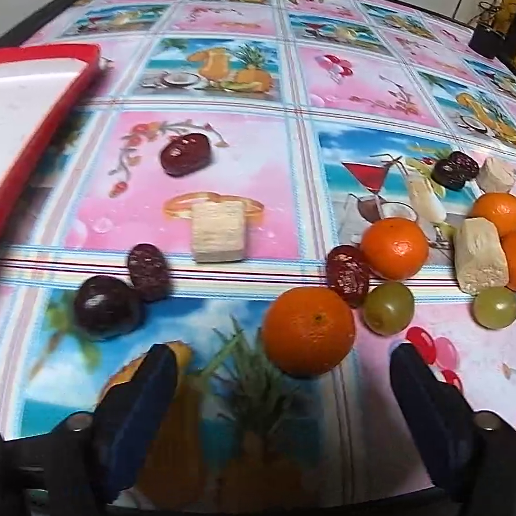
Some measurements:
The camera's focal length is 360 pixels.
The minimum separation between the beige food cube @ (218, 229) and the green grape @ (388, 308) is 6 centimetres.
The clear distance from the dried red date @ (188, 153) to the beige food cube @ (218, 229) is 5 centimetres.
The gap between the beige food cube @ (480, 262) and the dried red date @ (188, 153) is 15 centimetres.
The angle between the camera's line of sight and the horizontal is 55 degrees.
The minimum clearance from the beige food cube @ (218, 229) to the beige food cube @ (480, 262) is 12 centimetres.
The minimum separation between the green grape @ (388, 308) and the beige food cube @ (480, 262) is 5 centimetres.
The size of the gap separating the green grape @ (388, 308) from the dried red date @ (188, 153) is 12 centimetres.
